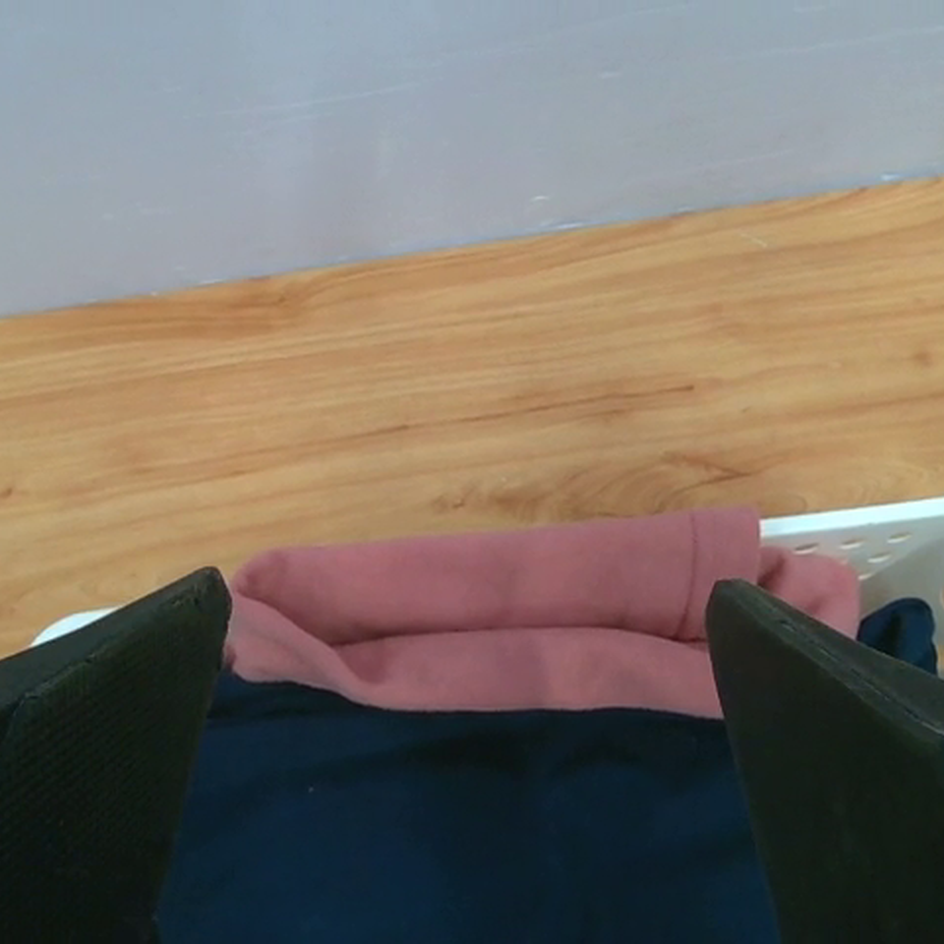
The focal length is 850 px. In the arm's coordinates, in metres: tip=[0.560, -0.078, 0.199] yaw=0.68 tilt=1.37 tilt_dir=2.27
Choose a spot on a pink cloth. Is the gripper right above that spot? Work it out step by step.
Pink cloth: pixel (545, 618)
Where the gripper would land: (484, 704)
Offset right in the picture ≈ 0.016 m
Offset up in the picture ≈ 0.026 m
Picture right, in the arm's axes = (cos(yaw), sin(yaw)) = (cos(0.68), sin(0.68)) = (0.778, 0.629)
Picture up, in the arm's axes = (-sin(yaw), cos(yaw)) = (-0.629, 0.778)
Move = offset right × picture right + offset up × picture up = 0.016 × (0.778, 0.629) + 0.026 × (-0.629, 0.778) = (-0.004, 0.030) m
New position = tip + move = (0.560, -0.078) + (-0.004, 0.030) = (0.556, -0.048) m
Distance to move = √((-0.004)² + 0.030²) = 0.030 m
Lined up (within 0.02 m)? 0.030 ≥ 0.02, so no
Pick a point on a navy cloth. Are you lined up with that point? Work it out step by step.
Navy cloth: pixel (899, 628)
Where the gripper would land: (484, 704)
Offset right in the picture ≈ 0.119 m
Offset up in the picture ≈ 0.027 m
Picture right, in the arm's axes = (cos(yaw), sin(yaw)) = (cos(0.68), sin(0.68)) = (0.778, 0.629)
Picture up, in the arm's axes = (-sin(yaw), cos(yaw)) = (-0.629, 0.778)
Move = offset right × picture right + offset up × picture up = 0.119 × (0.778, 0.629) + 0.027 × (-0.629, 0.778) = (0.076, 0.096) m
New position = tip + move = (0.560, -0.078) + (0.076, 0.096) = (0.636, 0.018) m
Distance to move = √(0.076² + 0.096²) = 0.122 m
Lined up (within 0.02 m)? 0.122 ≥ 0.02, so no
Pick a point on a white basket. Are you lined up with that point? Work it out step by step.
White basket: pixel (933, 549)
Where the gripper would land: (484, 704)
Offset right in the picture ≈ 0.136 m
Offset up in the picture ≈ 0.054 m
Picture right, in the arm's axes = (cos(yaw), sin(yaw)) = (cos(0.68), sin(0.68)) = (0.778, 0.629)
Picture up, in the arm's axes = (-sin(yaw), cos(yaw)) = (-0.629, 0.778)
Move = offset right × picture right + offset up × picture up = 0.136 × (0.778, 0.629) + 0.054 × (-0.629, 0.778) = (0.072, 0.128) m
New position = tip + move = (0.560, -0.078) + (0.072, 0.128) = (0.632, 0.050) m
Distance to move = √(0.072² + 0.128²) = 0.147 m
Lined up (within 0.02 m)? 0.147 ≥ 0.02, so no
